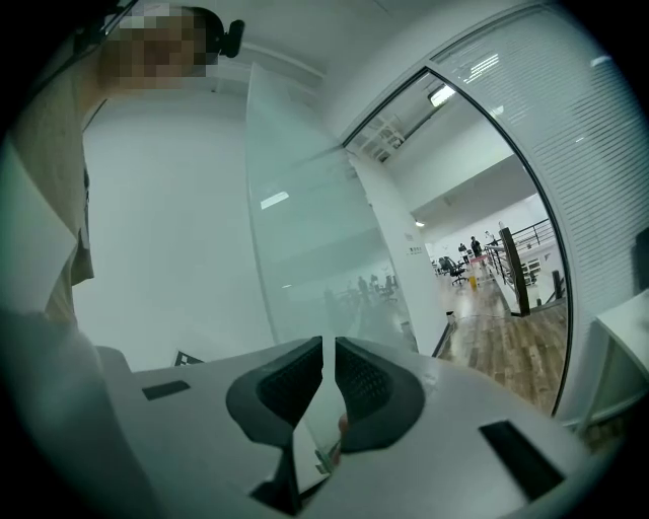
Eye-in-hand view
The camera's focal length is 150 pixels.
Operator: Check whether the distance from the camera to the spot at pixel <403, 256> is below 400 centimeters.
Options: Yes | No
Robot: Yes
Operator: Check whether the distance from the camera to the spot at pixel <237, 221> is below 140 centimeters.
Options: Yes | No
Robot: Yes
Operator: Check whether the distance from the camera to the spot at pixel <217, 352> is below 70 centimeters.
Options: Yes | No
Robot: Yes
Operator: Check whether the distance from the camera to the spot at pixel <373, 129> is below 320 centimeters.
Options: Yes | No
Robot: Yes
Operator: Check whether the distance from the camera to the spot at pixel <357, 299> is below 50 centimeters.
Options: No | Yes
Robot: No
Operator: Check whether the distance from the camera to the spot at pixel <382, 174> is below 100 centimeters.
Options: Yes | No
Robot: No
